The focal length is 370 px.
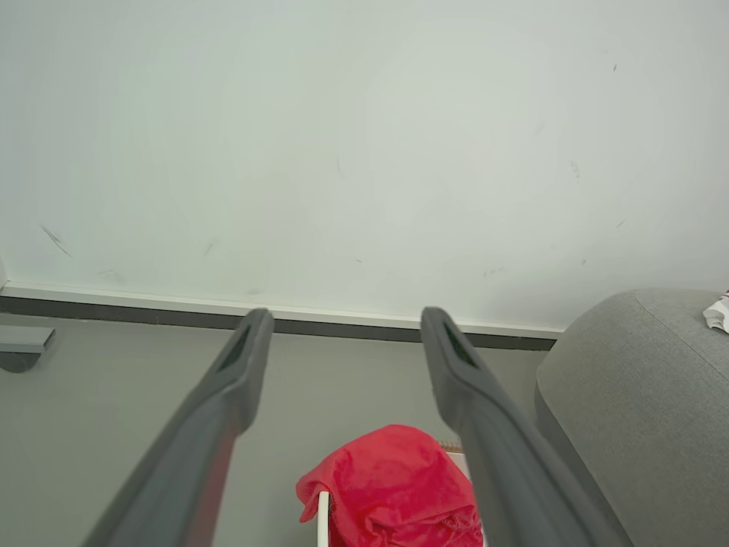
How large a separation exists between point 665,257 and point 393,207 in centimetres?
65.2

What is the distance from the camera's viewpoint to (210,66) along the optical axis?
1.696 feet

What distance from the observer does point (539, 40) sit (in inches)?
22.70

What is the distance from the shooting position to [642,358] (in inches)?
20.07

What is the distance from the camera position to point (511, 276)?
0.82m

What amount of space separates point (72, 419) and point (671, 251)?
1.22 m

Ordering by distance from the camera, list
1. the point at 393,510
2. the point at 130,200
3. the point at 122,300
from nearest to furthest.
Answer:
the point at 393,510 → the point at 130,200 → the point at 122,300

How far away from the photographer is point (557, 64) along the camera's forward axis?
599mm

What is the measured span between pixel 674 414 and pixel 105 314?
36.87 inches

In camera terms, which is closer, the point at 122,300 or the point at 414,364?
the point at 122,300

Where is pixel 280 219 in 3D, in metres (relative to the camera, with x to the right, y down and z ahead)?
(-0.152, -0.097, 0.662)

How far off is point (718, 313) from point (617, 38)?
0.43 meters

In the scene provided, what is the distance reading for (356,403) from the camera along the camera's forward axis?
0.69 meters

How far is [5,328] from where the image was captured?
541 millimetres

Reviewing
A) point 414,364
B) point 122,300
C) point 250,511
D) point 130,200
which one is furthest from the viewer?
point 414,364

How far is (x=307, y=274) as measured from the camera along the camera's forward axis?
0.73 m

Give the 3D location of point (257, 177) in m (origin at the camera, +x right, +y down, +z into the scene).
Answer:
(-0.180, -0.161, 0.614)

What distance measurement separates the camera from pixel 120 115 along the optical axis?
526mm

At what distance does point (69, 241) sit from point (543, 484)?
0.79 metres

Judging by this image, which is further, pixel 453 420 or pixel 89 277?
pixel 89 277

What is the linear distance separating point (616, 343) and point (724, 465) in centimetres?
18.8

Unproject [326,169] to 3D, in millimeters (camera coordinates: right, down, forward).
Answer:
(-65, -175, 627)

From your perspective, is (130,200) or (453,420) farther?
(130,200)
